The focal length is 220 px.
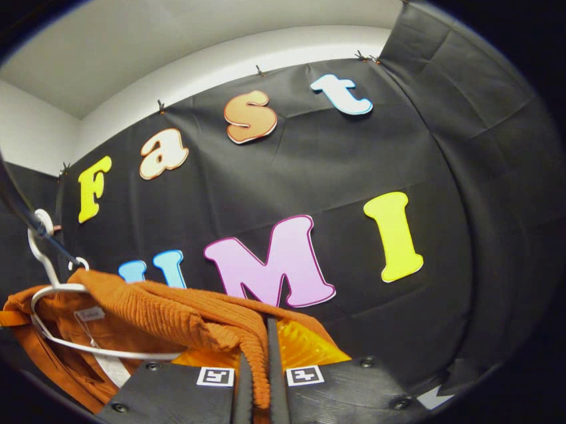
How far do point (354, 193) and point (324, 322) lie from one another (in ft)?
1.453

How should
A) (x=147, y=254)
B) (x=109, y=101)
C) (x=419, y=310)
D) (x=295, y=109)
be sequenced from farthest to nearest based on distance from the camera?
(x=109, y=101) > (x=295, y=109) > (x=147, y=254) > (x=419, y=310)

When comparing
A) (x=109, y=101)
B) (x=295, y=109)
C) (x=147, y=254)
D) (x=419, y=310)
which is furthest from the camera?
(x=109, y=101)

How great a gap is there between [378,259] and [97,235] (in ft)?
3.577

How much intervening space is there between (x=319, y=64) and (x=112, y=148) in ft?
3.682

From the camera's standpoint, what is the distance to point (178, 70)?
1298mm

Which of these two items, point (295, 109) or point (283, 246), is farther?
point (295, 109)

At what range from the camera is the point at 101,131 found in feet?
4.001

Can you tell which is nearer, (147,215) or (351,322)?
(351,322)

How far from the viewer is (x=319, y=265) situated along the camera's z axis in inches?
22.58

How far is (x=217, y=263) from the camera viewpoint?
1.995 ft

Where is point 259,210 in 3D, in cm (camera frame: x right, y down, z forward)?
(-7.0, -0.4, 63.2)

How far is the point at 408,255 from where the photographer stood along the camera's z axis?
55.7 centimetres

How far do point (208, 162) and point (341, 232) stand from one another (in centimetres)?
50.6

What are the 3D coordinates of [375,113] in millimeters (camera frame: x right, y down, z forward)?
(368, -427, 679)

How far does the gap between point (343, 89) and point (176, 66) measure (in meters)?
1.688

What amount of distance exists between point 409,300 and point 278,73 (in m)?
1.130

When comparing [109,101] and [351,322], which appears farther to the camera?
[109,101]

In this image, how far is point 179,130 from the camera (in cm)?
73.8

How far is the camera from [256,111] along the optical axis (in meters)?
0.719

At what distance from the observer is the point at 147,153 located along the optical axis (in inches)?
28.43

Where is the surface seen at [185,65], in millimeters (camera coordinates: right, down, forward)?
(-825, -1532, 1312)

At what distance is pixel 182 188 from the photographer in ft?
2.228
